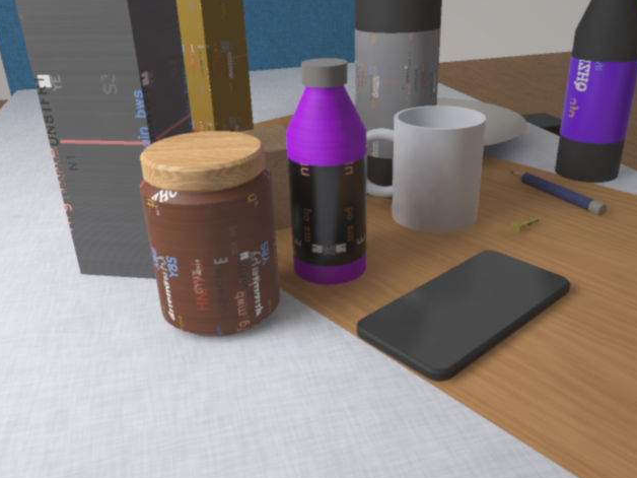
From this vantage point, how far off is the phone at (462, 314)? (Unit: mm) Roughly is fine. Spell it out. three hundred seventy-four millimetres
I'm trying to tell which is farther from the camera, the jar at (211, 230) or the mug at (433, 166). the mug
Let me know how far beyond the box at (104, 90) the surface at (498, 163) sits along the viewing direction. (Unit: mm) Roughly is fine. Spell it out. two hundred sixty-one millimetres
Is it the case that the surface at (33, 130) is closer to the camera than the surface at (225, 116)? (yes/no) no
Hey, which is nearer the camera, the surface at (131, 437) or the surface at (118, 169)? the surface at (131, 437)
